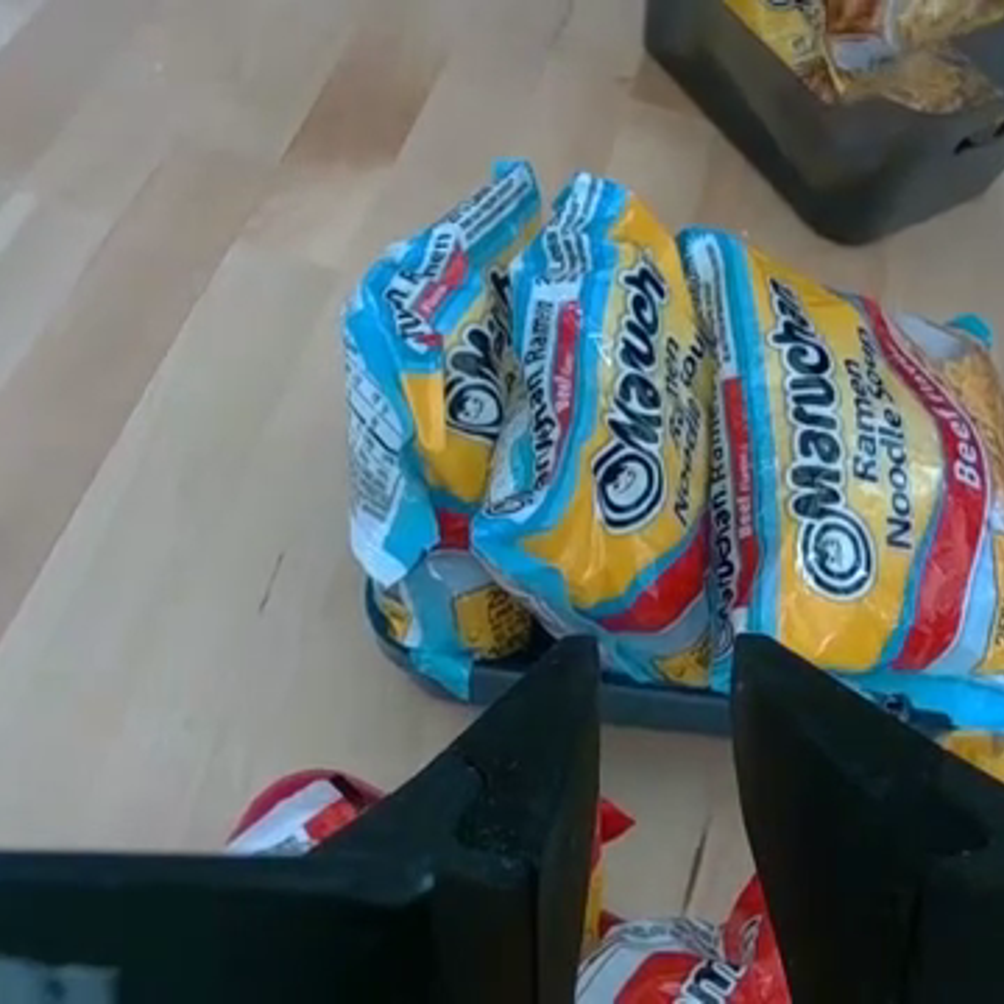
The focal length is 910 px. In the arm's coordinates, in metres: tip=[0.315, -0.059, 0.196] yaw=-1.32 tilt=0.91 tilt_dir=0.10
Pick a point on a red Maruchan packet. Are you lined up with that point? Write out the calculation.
Red Maruchan packet: at (310, 804)
Where the gripper would land if lowered vertically: (490, 904)
Gap right in the image ~ -0.051 m
Gap up in the image ~ 0.010 m
Image right, in the arm's axes = (cos(yaw), sin(yaw)) = (cos(-1.32), sin(-1.32)) = (0.248, -0.969)
Image up, in the arm's axes = (-sin(yaw), cos(yaw)) = (0.969, 0.248)
Move = gap right * image right + gap up * image up = -0.051 * (0.248, -0.969) + 0.010 * (0.969, 0.248) = (-0.003, 0.052) m
Goal = tip + move = (0.315, -0.059) + (-0.003, 0.052) = (0.312, -0.007) m
Distance to move = sqrt((-0.003)**2 + 0.052**2) = 0.052 m
Lined up (within 0.02 m)? 0.052 >= 0.02, so no
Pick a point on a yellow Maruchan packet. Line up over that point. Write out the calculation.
Yellow Maruchan packet: at (877, 567)
Where the gripper would land if lowered vertically: (490, 904)
Gap right in the image ~ 0.079 m
Gap up in the image ~ 0.061 m
Image right, in the arm's axes = (cos(yaw), sin(yaw)) = (cos(-1.32), sin(-1.32)) = (0.248, -0.969)
Image up, in the arm's axes = (-sin(yaw), cos(yaw)) = (0.969, 0.248)
Move = gap right * image right + gap up * image up = 0.079 * (0.248, -0.969) + 0.061 * (0.969, 0.248) = (0.079, -0.061) m
Goal = tip + move = (0.315, -0.059) + (0.079, -0.061) = (0.394, -0.120) m
Distance to move = sqrt(0.079**2 + (-0.061)**2) = 0.100 m
Already lined up (within 0.02 m)? 0.100 >= 0.02, so no
